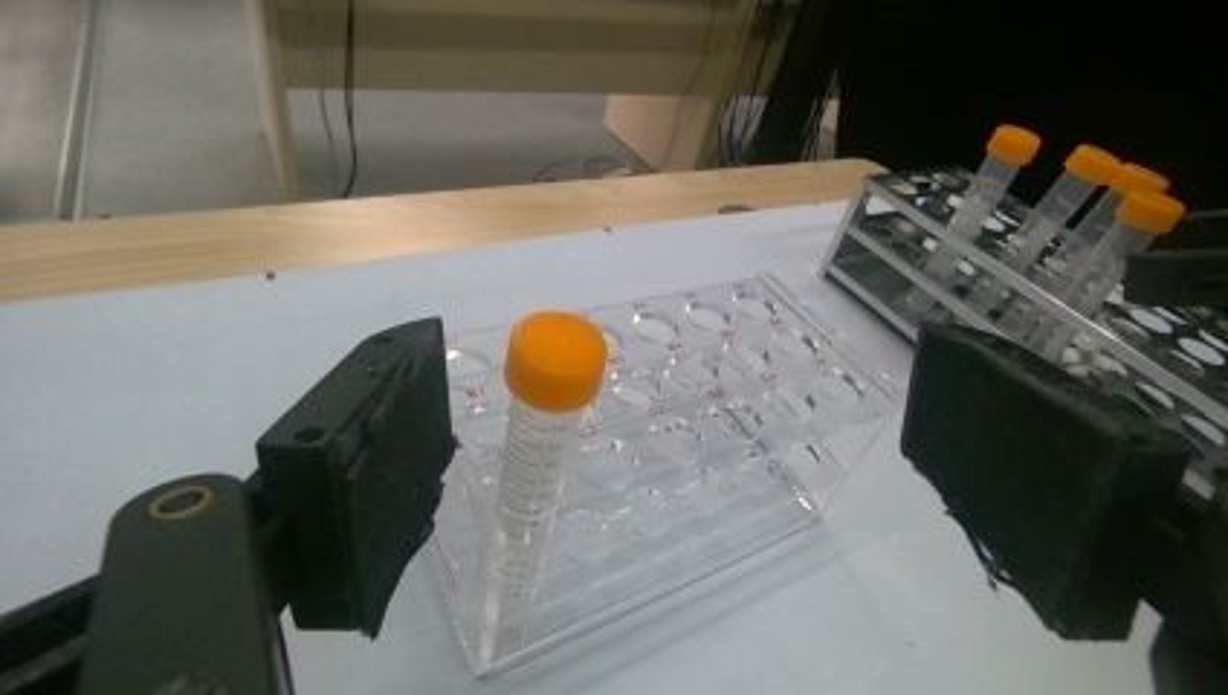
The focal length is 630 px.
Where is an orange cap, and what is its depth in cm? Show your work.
Location: (557, 346)
Edge pixels: (547, 411), (564, 313)
Size in pixels = sqrt((564 - 547)^2 + (411 - 313)^2) = 99 px
True size: about 2.2 cm
Distance from the camera = focal length * true size / size in pixels = 630 * 2.2 / 99 = 14.0 cm
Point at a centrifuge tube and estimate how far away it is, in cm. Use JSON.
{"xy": [1012, 146], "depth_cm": 30.7}
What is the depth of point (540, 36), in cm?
149.6
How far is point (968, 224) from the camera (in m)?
0.336
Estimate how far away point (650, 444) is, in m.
0.185
